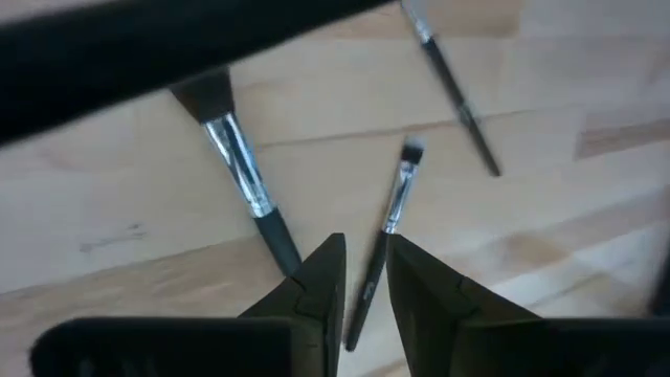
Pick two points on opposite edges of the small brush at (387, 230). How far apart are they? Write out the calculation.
True span ≈ 13.6 cm
Endpoints: (351, 350), (416, 138)
Span in the image = √((416 − 351)² + (350 − 138)²) = 222 px
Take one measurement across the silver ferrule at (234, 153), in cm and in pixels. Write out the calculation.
True span ≈ 4.7 cm
Endpoints: (217, 118), (266, 215)
Span in the image = √((266 − 217)² + (215 − 118)²) = 109 px
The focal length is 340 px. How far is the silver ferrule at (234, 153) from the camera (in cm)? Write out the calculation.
Depth = focal length × true span / span in the image = 340 × 4.7 / 109 = 14.7 cm
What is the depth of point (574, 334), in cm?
3.6
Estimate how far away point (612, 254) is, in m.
0.33
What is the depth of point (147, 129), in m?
0.13
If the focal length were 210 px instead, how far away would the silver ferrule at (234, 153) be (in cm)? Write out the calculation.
Depth = focal length × true span / span in the image = 210 × 4.7 / 109 = 9.1 cm
